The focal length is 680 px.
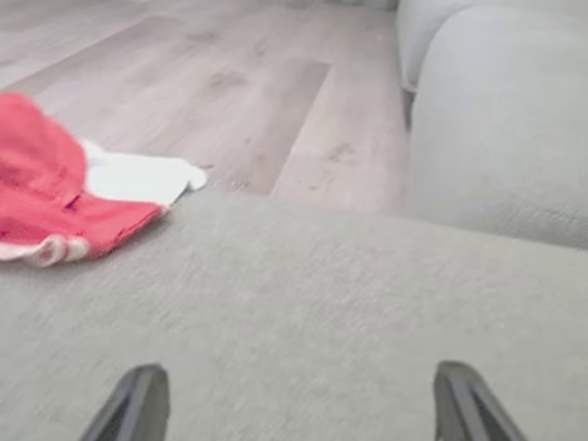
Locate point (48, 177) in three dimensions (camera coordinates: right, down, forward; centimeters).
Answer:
(-12.7, -2.2, 35.9)

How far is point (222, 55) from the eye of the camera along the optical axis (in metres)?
2.29

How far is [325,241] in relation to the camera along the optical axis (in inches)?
14.57

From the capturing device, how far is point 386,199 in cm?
139.5

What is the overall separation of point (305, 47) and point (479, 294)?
7.660ft

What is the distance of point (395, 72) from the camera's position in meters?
2.40

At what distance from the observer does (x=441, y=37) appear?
1436 millimetres

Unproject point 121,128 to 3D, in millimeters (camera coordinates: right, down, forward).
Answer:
(-384, -200, 1562)

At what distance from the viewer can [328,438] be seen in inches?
8.70

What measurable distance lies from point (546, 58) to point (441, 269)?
727 millimetres

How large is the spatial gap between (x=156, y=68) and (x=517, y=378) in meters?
1.93

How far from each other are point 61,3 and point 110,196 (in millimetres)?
2539

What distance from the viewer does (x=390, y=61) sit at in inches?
100.06

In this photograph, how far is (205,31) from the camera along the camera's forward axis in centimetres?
259.2

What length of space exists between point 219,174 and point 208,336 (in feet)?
3.77

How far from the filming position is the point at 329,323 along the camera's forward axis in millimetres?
285

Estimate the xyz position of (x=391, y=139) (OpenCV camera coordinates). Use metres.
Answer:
(0.247, -0.197, 1.746)

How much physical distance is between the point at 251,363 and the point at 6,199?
0.16 metres
